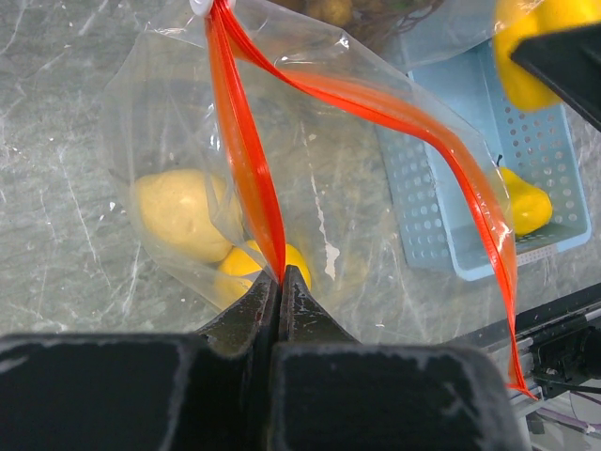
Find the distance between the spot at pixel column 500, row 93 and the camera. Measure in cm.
Estimated at 47.7cm.
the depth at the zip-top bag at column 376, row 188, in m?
0.413m.
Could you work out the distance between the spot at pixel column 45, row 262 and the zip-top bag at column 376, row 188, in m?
That's roughly 0.322m.
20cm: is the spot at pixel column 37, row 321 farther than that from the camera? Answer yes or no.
yes
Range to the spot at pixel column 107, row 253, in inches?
That's 12.2in.
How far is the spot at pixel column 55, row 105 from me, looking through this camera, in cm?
Close to 30.6cm.
